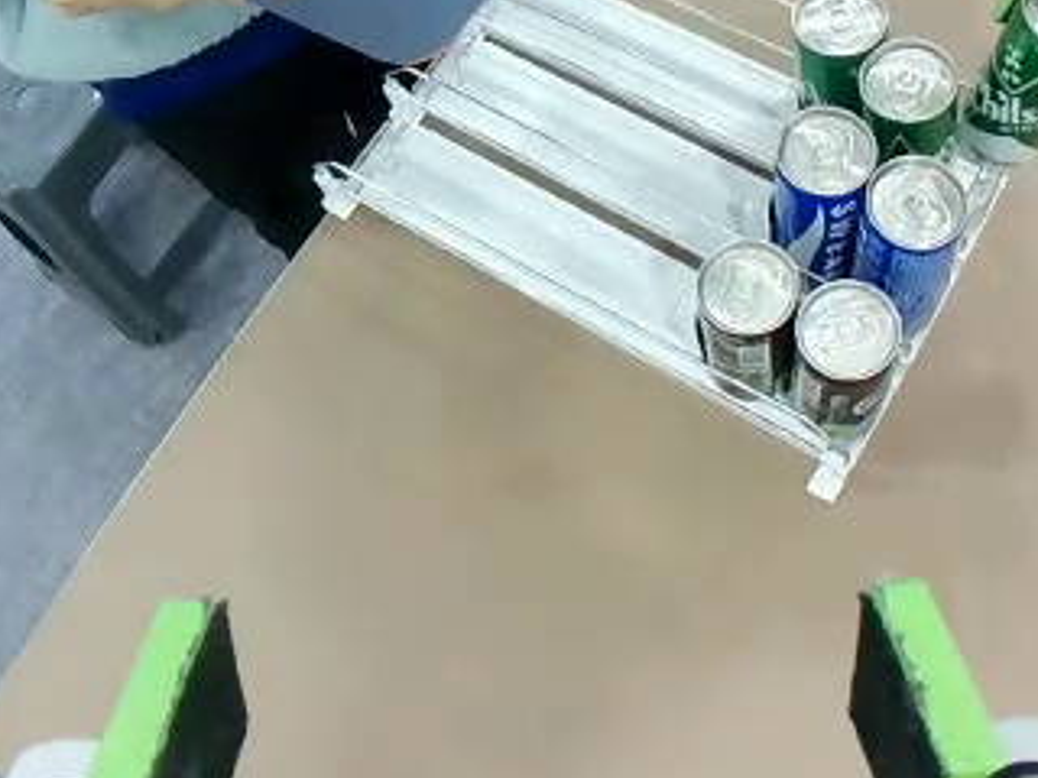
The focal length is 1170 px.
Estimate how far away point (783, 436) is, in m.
0.648
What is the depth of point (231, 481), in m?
0.702
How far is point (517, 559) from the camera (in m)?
0.656
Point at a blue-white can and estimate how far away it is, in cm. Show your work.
Location: (916, 215)
Endpoints: (863, 235), (956, 251)
Size in the image = √((956 − 863)² + (251 − 235)²) = 94 px
True size ≈ 4.7 cm
Depth = focal length × true size ÷ size in the image = 1170 × 4.7 ÷ 94 = 58.5 cm
